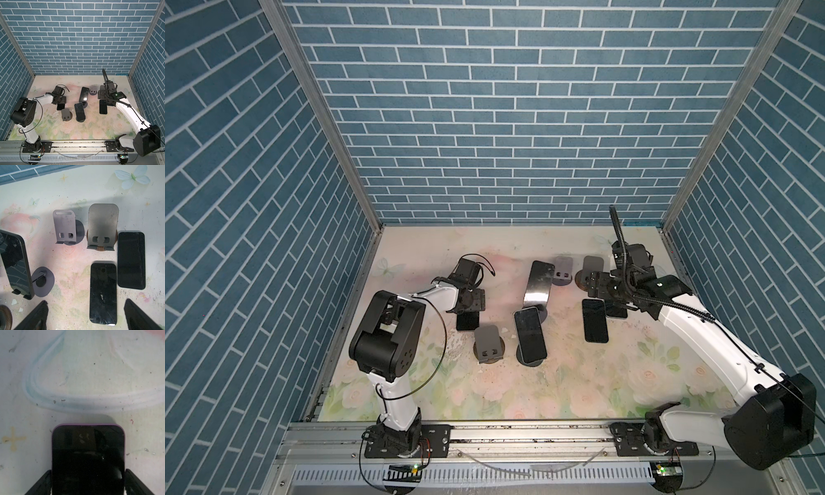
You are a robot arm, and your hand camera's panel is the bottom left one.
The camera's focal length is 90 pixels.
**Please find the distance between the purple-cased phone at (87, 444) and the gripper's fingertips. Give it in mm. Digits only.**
30

